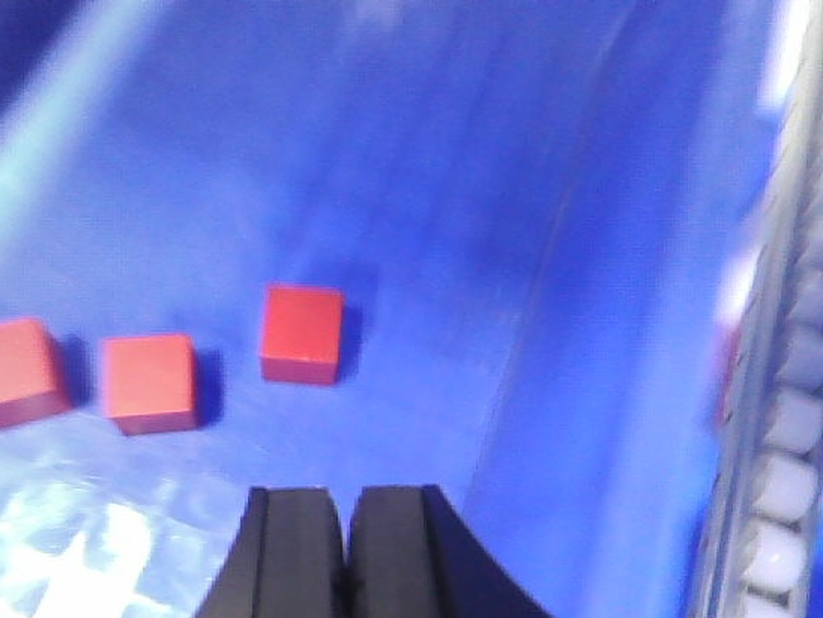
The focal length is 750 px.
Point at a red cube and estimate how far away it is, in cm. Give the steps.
Location: (147, 369)
Endpoints: (147, 337), (152, 431)
Span in the image = sqrt((152 - 147)^2 + (431 - 337)^2) = 94 px
True span ≈ 4.4 cm
Depth = focal length * true span / span in the image = 750 * 4.4 / 94 = 35.1 cm
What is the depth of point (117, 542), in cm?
33.7
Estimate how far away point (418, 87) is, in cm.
45.9
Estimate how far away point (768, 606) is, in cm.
35.5
